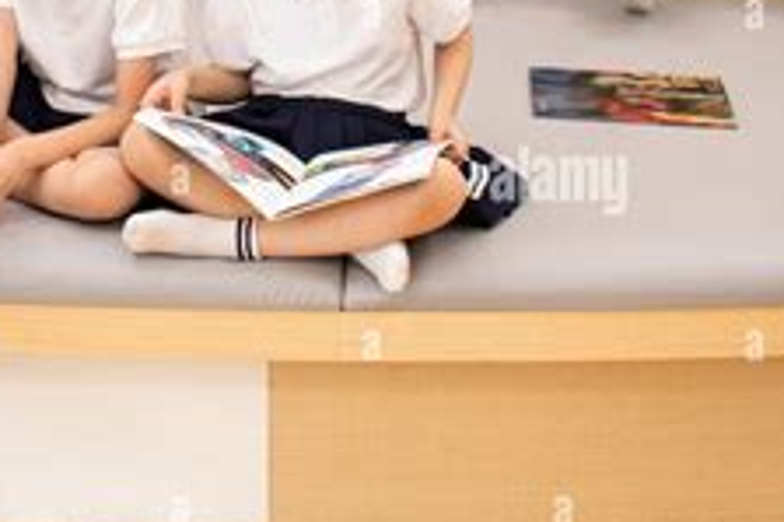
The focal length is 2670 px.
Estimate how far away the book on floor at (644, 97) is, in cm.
300.5
